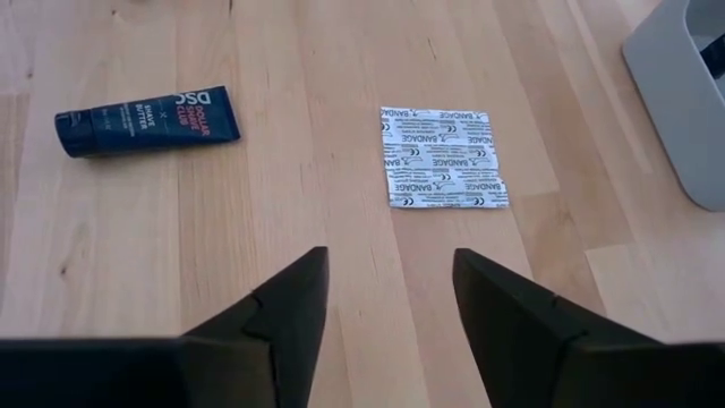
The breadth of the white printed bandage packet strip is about 9.0 cm.
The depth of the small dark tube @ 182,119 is 24.7 cm.
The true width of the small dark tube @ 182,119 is 3.3 cm.
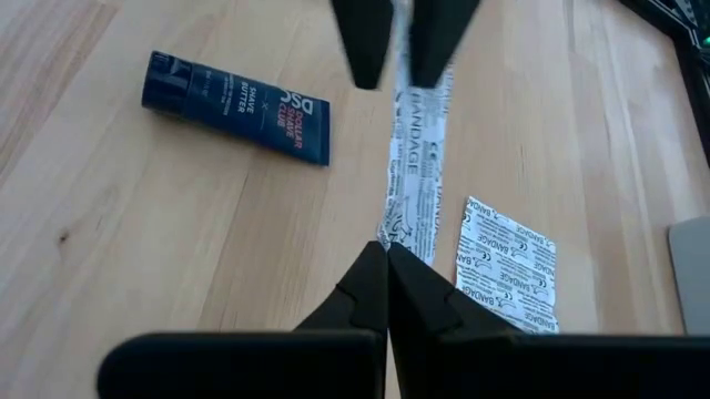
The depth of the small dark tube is 19.8 cm.
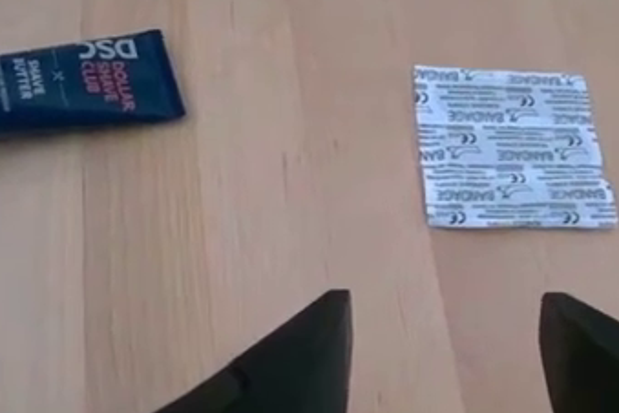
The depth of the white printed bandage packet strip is 28.1 cm.
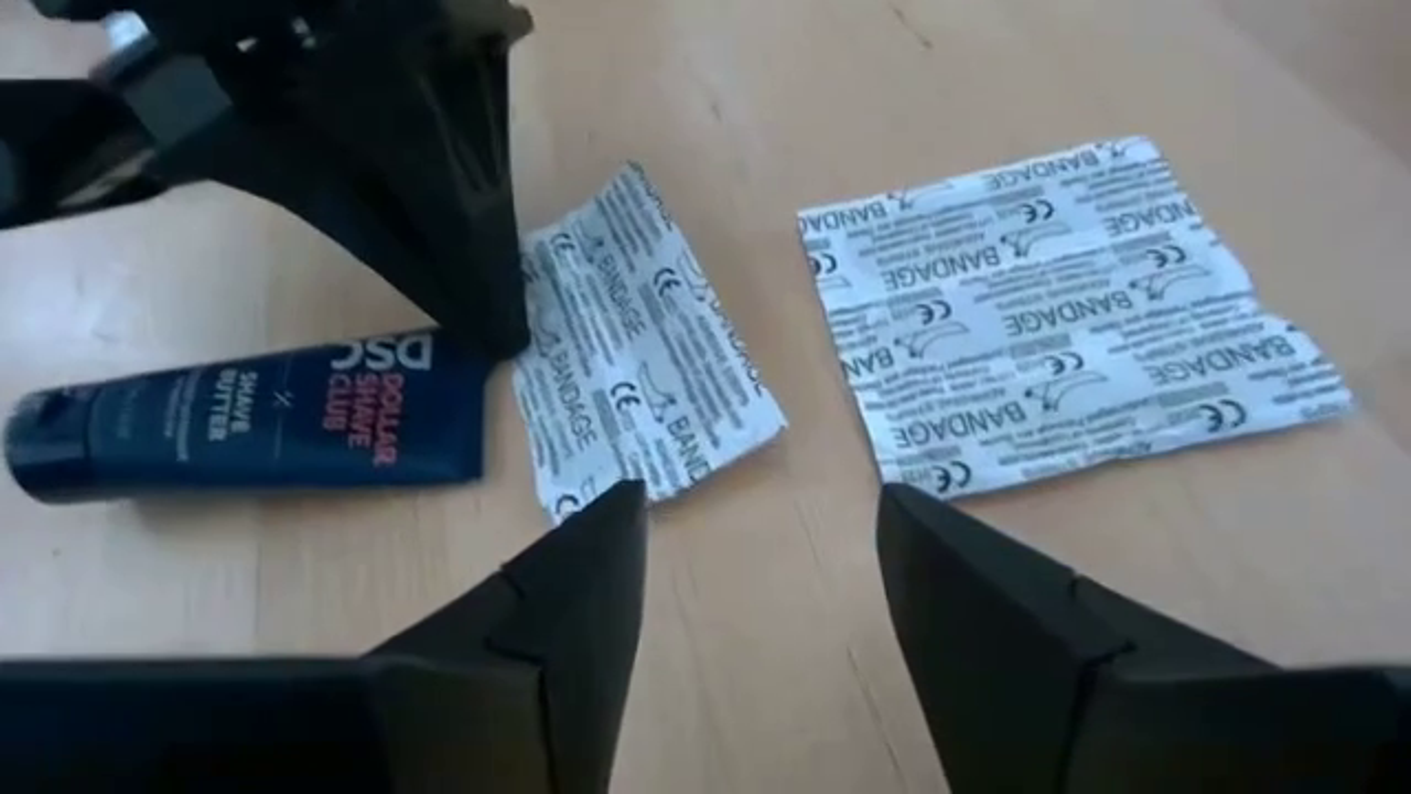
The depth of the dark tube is 16.7 cm.
